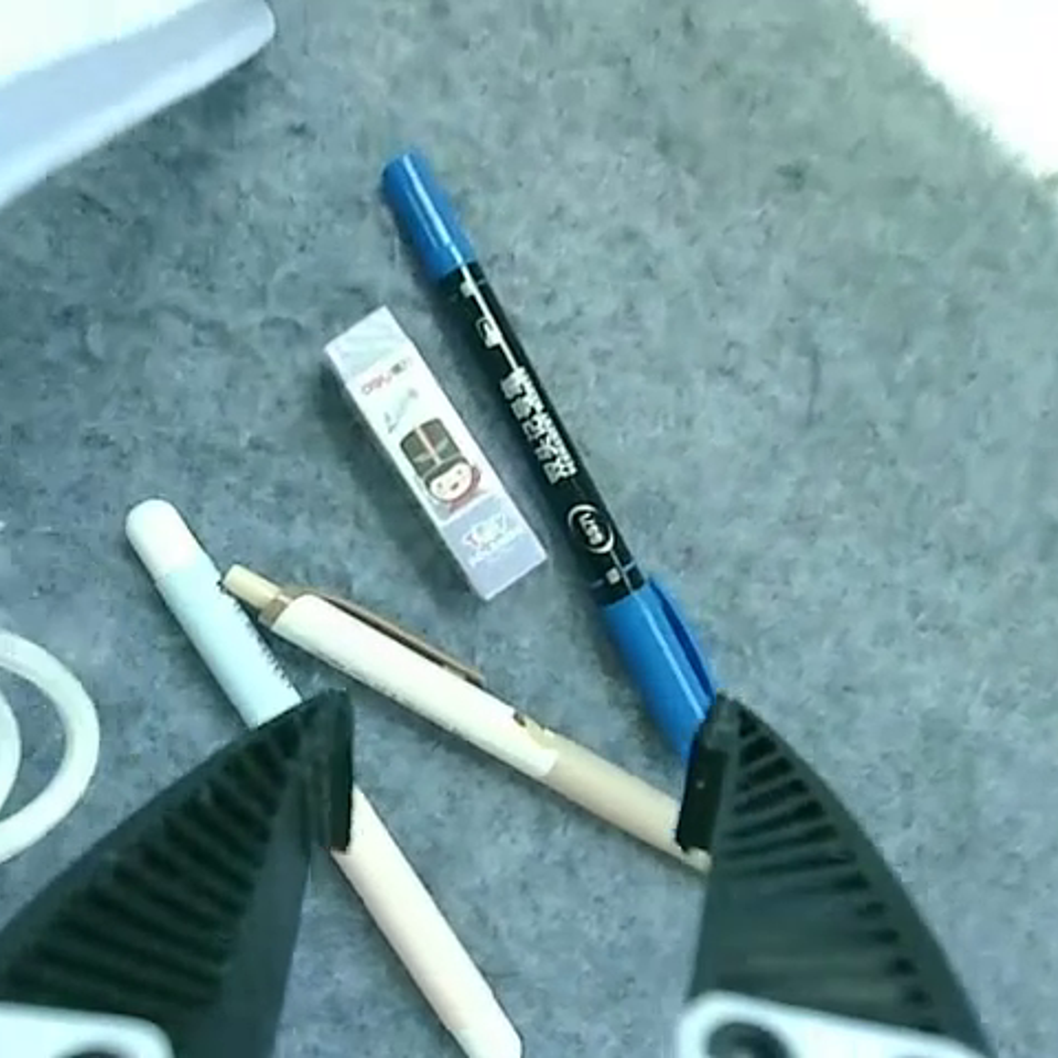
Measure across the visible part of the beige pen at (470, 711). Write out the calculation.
Physical span ≈ 1.1 cm
Edge pixels: (457, 735), (484, 688)
Span in the image = √((484 - 457)² + (735 - 688)²) = 54 px
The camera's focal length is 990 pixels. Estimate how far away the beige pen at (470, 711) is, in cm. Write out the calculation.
Distance from the camera = focal length · physical span / span in the image = 990 · 1.1 / 54 = 20.2 cm
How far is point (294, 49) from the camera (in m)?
0.208
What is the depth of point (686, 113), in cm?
21.6
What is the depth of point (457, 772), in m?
0.216
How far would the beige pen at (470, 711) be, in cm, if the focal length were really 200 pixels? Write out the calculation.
Distance from the camera = focal length · physical span / span in the image = 200 · 1.1 / 54 = 4.1 cm
